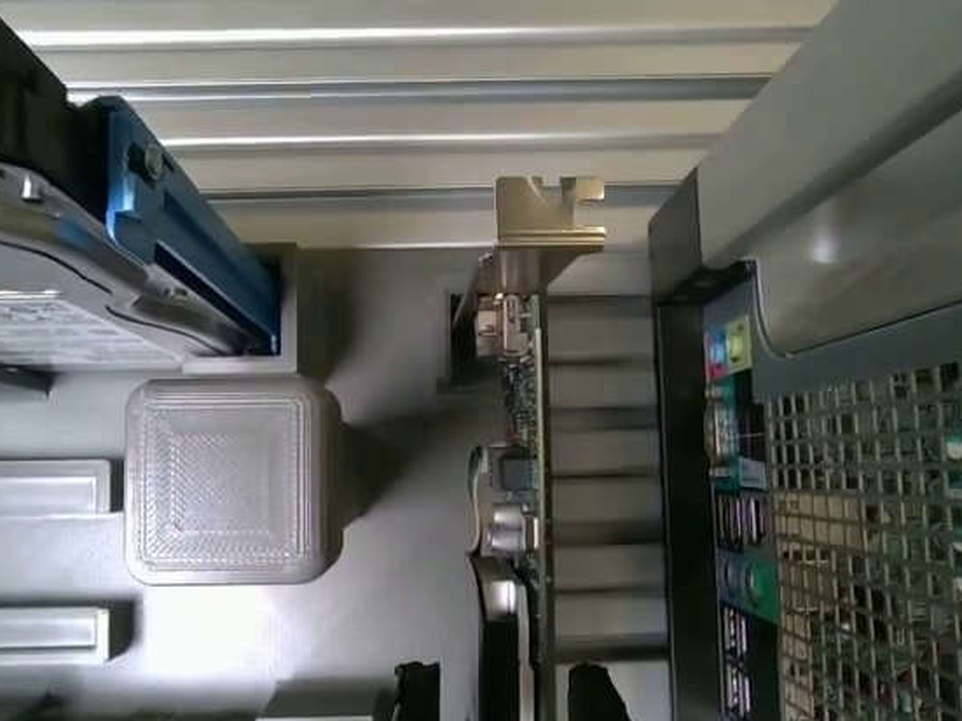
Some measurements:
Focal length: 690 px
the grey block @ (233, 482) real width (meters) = 0.029
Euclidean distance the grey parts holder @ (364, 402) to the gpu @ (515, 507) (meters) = 0.088
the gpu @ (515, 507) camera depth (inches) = 6.5
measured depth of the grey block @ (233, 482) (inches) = 3.7
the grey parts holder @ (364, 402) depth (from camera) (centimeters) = 23.5
